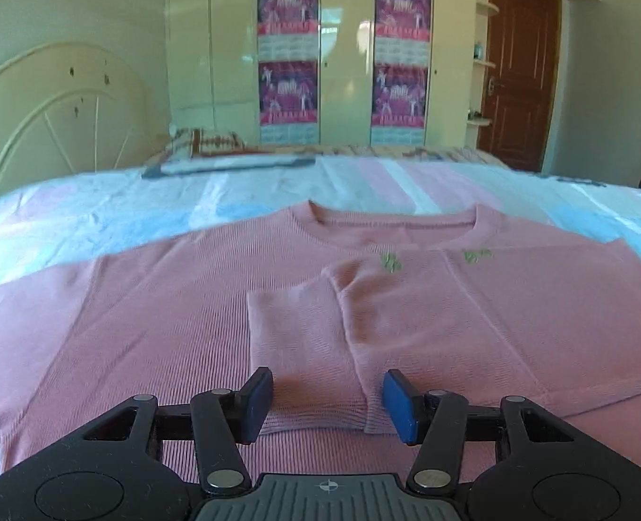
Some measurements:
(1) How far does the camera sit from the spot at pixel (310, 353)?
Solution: 0.176 m.
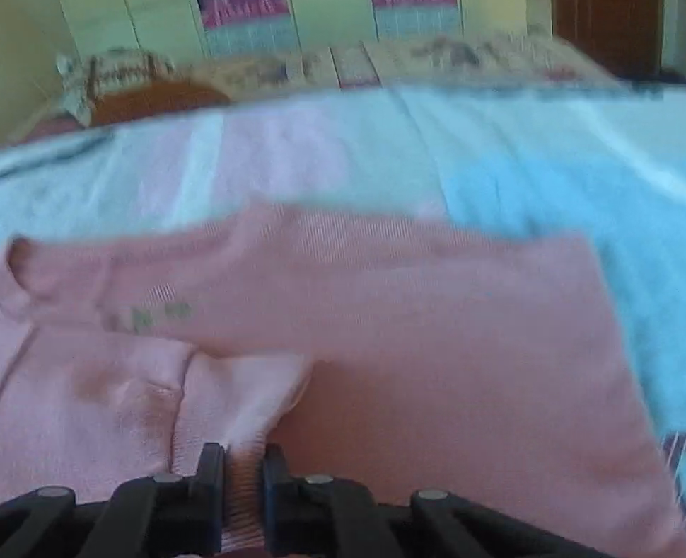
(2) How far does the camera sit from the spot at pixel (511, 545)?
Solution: 0.074 m.
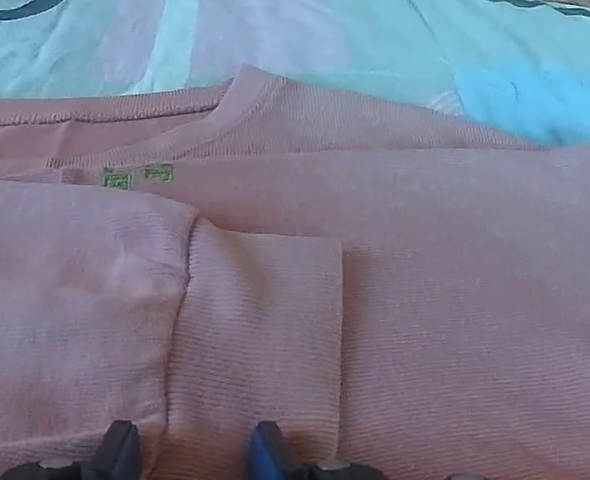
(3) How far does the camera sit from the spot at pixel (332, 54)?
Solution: 0.356 m.
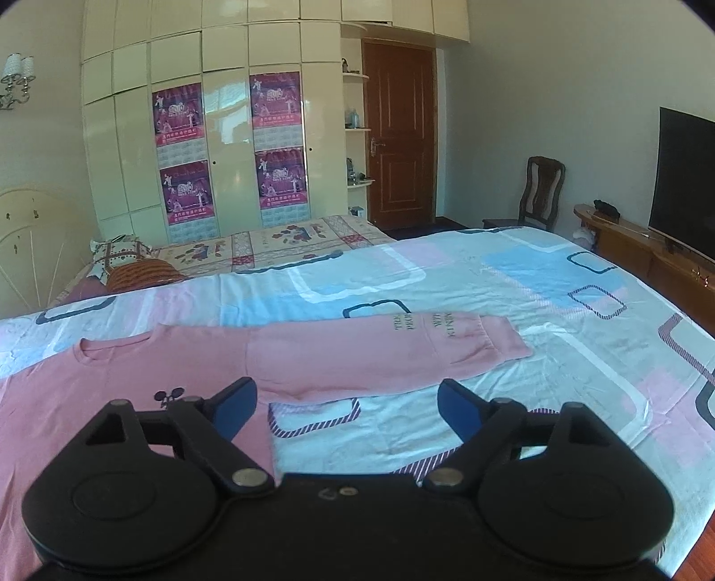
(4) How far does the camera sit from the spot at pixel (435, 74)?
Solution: 2.841 m.
